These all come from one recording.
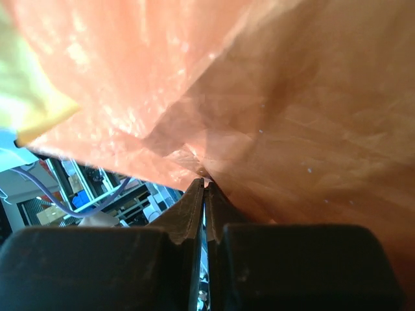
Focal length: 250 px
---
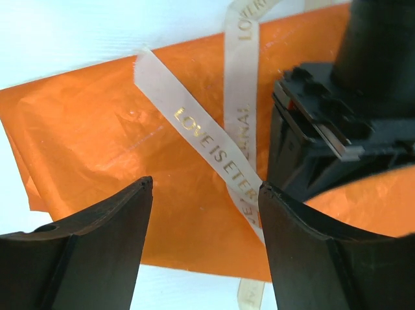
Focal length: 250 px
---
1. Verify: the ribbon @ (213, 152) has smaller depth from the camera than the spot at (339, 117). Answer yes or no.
No.
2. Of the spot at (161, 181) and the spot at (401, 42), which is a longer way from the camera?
The spot at (161, 181).
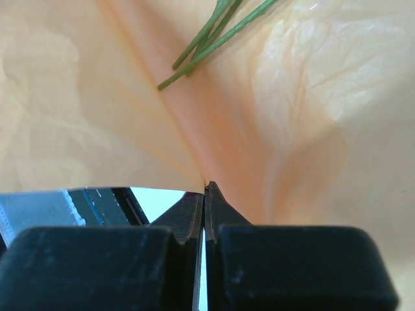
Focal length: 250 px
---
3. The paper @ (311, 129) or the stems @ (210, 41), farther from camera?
The stems.
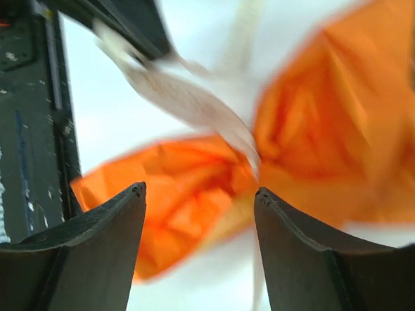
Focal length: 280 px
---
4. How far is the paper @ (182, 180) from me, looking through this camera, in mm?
247 millimetres.
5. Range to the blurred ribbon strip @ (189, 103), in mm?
153 millimetres.
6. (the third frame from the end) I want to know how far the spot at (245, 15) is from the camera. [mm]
227 millimetres.
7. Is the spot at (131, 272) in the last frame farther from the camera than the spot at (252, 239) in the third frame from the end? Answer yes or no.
No.
